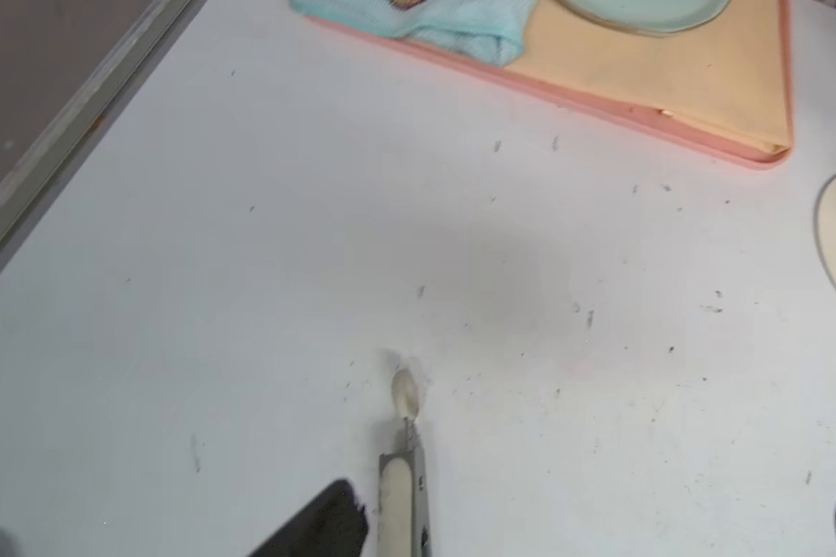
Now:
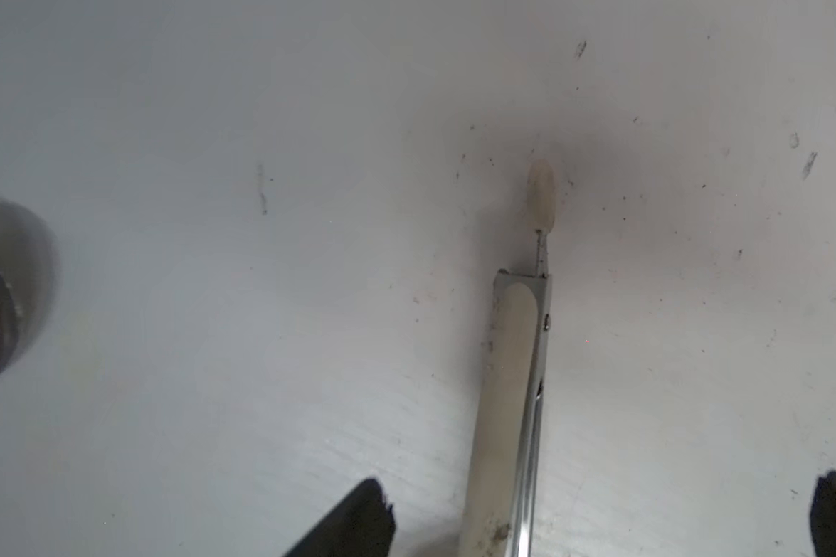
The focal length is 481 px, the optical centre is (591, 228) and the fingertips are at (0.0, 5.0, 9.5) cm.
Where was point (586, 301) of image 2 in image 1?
[452, 461]
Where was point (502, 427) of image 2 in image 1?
out of view
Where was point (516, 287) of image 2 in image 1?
[393, 462]
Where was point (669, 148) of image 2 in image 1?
[492, 336]
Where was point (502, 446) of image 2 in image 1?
out of view
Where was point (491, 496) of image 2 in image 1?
out of view
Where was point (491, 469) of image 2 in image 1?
out of view
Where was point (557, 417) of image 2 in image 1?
out of view
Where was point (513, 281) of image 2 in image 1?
[391, 458]
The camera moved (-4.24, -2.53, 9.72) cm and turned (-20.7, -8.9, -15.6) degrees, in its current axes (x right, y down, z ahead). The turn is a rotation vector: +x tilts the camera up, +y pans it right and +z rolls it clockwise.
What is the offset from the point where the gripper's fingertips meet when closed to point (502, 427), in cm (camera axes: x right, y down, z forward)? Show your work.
Same point in image 1: out of view, so can't triangulate
Estimated depth: about 14.4 cm
Right of the camera: about -2.7 cm
Down from the camera: about 5.6 cm
From the fingertips = (right, down, depth) - fingertips = (-2.7, 5.6, 14.4) - (0.0, 5.0, 9.5) = (-2.7, 0.6, 4.9) cm
Between the fingers? no
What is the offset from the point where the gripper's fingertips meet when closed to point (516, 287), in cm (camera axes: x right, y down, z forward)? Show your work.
Same point in image 1: (393, 462)
Lens distortion: small, but non-square pixels can throw off triangulation
Estimated depth: about 15.0 cm
Right of the camera: about -2.4 cm
Down from the camera: about 1.7 cm
From the fingertips = (right, down, depth) - fingertips = (-2.4, 1.7, 15.0) - (0.0, 5.0, 9.5) = (-2.4, -3.3, 5.5) cm
Between the fingers? no
